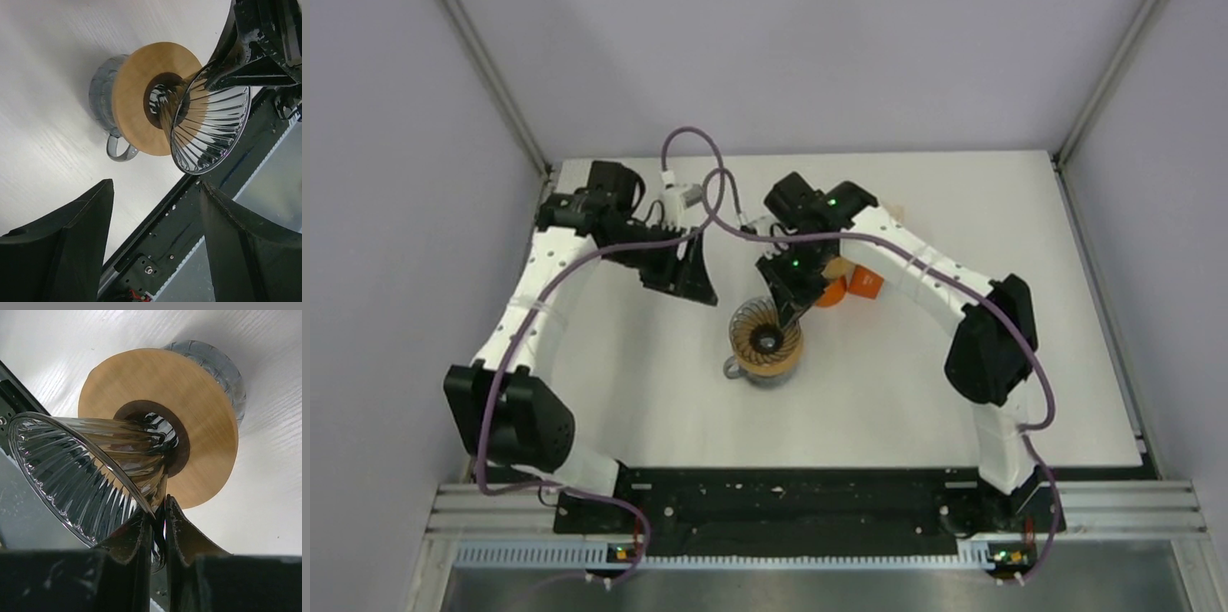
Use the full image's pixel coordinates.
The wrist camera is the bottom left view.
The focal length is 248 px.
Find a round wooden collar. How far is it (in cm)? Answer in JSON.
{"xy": [205, 417], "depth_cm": 14.8}
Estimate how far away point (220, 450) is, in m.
0.155
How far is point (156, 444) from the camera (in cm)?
16.1
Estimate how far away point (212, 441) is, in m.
0.154
